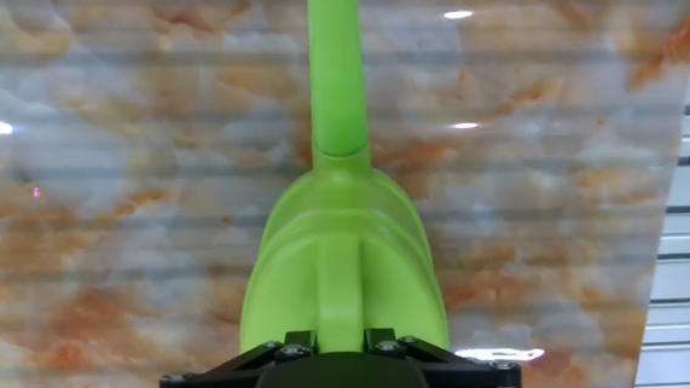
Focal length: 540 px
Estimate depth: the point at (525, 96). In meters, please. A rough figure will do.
0.41 m or so.

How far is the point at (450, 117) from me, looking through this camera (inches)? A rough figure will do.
Somewhere near 16 in.

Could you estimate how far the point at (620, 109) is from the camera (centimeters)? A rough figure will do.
Close to 42 cm.

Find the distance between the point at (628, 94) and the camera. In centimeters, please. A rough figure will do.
Roughly 41 cm.

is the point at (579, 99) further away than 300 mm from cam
Yes

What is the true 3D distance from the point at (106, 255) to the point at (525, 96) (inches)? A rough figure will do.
Just about 13 in.

